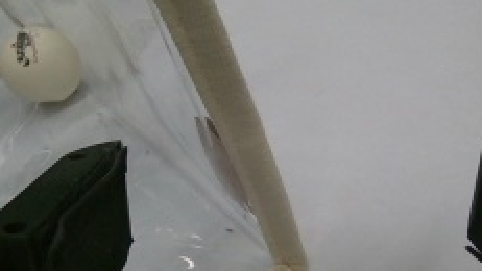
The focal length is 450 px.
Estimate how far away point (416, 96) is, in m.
0.21
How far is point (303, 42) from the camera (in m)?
0.25
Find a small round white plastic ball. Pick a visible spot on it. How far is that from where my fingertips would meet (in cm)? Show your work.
Where the fingertips would meet: at (309, 175), depth ≈ 11.2 cm
Small round white plastic ball: at (40, 63), depth ≈ 22.0 cm
Ahead = object depth - fingertip depth = 22.0 - 11.2 = 10.8 cm
Right of the fingertips ≈ -12.2 cm
Down from the fingertips ≈ -5.3 cm
Straight-line distance = √(ahead² + right² + down²) = √(10.8² + (-12.2)² + (-5.3)²) = 17.1 cm
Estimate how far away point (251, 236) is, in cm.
16.6
